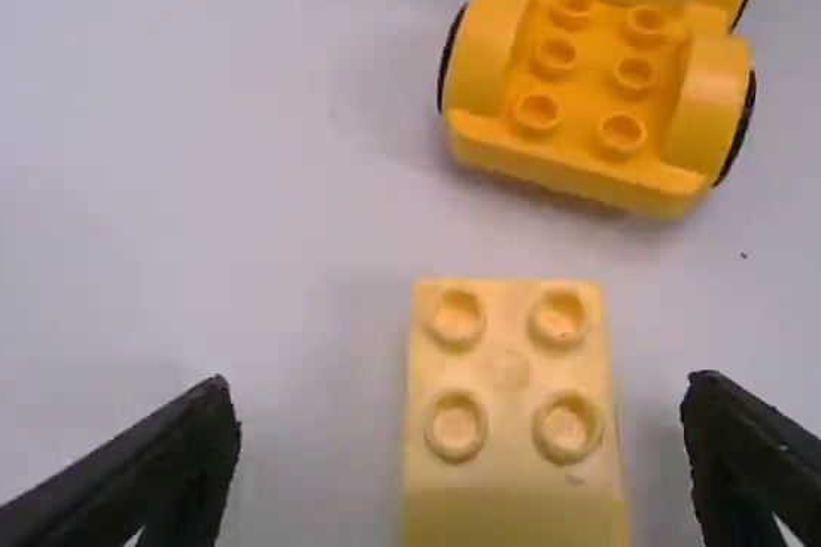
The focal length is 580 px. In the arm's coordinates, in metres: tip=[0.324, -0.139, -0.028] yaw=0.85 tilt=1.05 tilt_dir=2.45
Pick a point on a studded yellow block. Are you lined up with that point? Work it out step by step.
Studded yellow block: pixel (508, 489)
Where the gripper would land, going straight down: (461, 406)
Error right in the image ≈ 0.008 m
Error up in the image ≈ -0.013 m
Image right, in the arm's axes = (cos(yaw), sin(yaw)) = (cos(0.85), sin(0.85)) = (0.660, 0.751)
Image up, in the arm's axes = (-sin(yaw), cos(yaw)) = (-0.751, 0.660)
Move = error right × image right + error up × image up = 0.008 × (0.660, 0.751) + (-0.013) × (-0.751, 0.660) = (0.015, -0.003) m
Goal = tip + move = (0.324, -0.139) + (0.015, -0.003) = (0.339, -0.142) m
Distance to move = √(0.015² + (-0.003)²) = 0.015 m
Lined up (within 0.02 m)? 0.015 < 0.02, so yes
